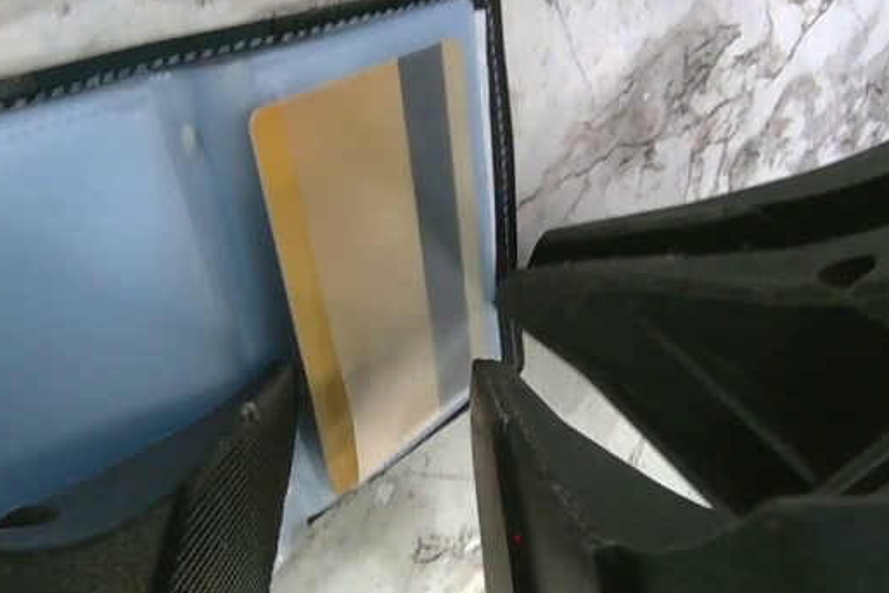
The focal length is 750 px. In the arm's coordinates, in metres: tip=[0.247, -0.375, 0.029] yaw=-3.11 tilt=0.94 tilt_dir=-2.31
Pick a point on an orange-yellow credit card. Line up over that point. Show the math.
Orange-yellow credit card: at (364, 144)
Where the gripper would land: (345, 360)
Error right in the image ≈ 0.005 m
Error up in the image ≈ 0.045 m
Image right, in the arm's axes = (cos(yaw), sin(yaw)) = (cos(-3.11), sin(-3.11)) = (-1.000, -0.032)
Image up, in the arm's axes = (-sin(yaw), cos(yaw)) = (0.032, -1.000)
Move = error right × image right + error up × image up = 0.005 × (-1.000, -0.032) + 0.045 × (0.032, -1.000) = (-0.004, -0.045) m
Target = tip + move = (0.247, -0.375) + (-0.004, -0.045) = (0.243, -0.420) m
Distance to move = √((-0.004)² + (-0.045)²) = 0.045 m
Lined up already (within 0.02 m)? 0.045 ≥ 0.02, so no
